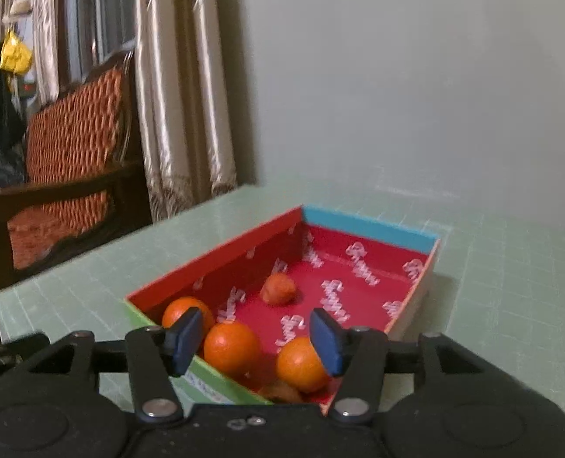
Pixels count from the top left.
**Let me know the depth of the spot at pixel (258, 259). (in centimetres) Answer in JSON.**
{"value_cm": 33.0}

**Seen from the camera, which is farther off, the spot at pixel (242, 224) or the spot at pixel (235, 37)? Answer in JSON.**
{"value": "spot at pixel (235, 37)"}

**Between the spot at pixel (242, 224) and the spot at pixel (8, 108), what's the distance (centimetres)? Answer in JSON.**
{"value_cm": 216.2}

